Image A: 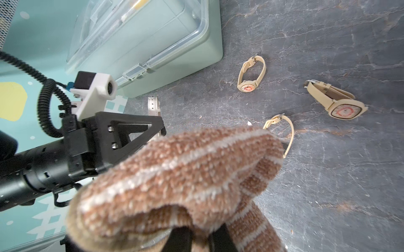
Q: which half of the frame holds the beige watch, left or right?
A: Right
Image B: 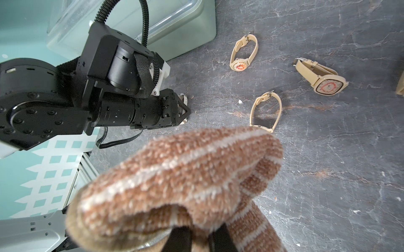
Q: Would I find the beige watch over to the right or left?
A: Right
